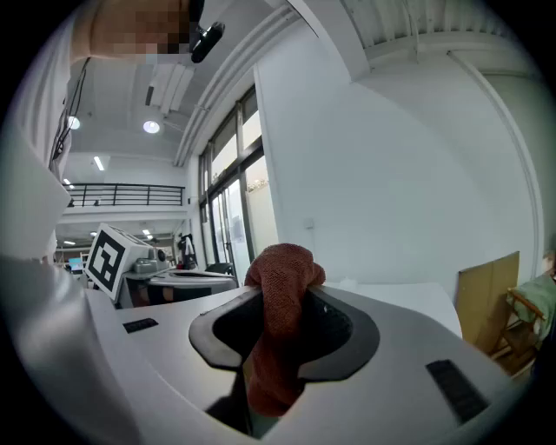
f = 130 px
Tell me the distance between the camera and the point at column 336, row 262.
A. 1.0 metres
B. 1.5 metres
C. 0.6 metres
Answer:
A.
I'm checking: the point at column 275, row 315 further than 0.04 metres from the camera?
A. No
B. Yes
Answer:
B.
Work out how far the point at column 327, row 228 is from the camera's viewpoint.
A. 0.5 metres
B. 1.0 metres
Answer:
B.
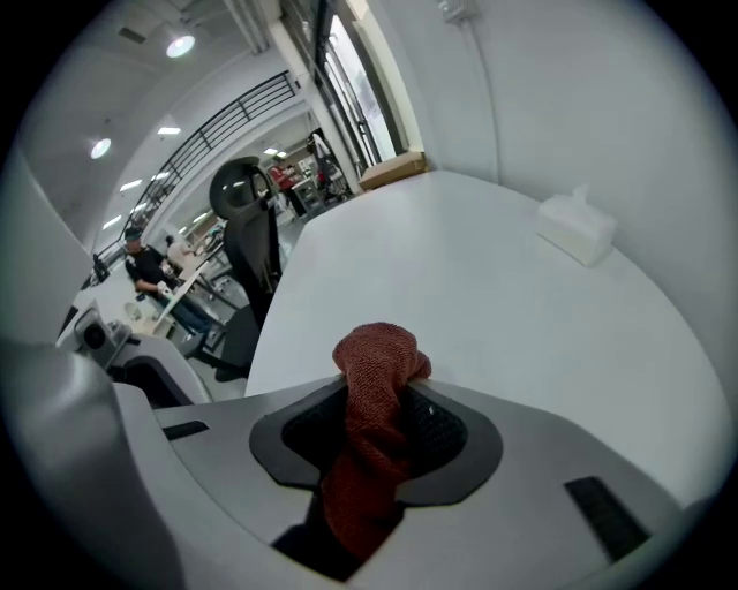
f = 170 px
Tell me the distance between the camera and the point at column 482, row 182.
A. 0.7 metres
B. 0.4 metres
Answer:
B.
I'm checking: the point at column 484, row 163 further than 0.2 metres from the camera?
A. No
B. Yes
Answer:
B.
Work out how far the point at column 314, row 174 is from the camera's viewpoint.
A. 5.9 metres
B. 3.5 metres
Answer:
B.
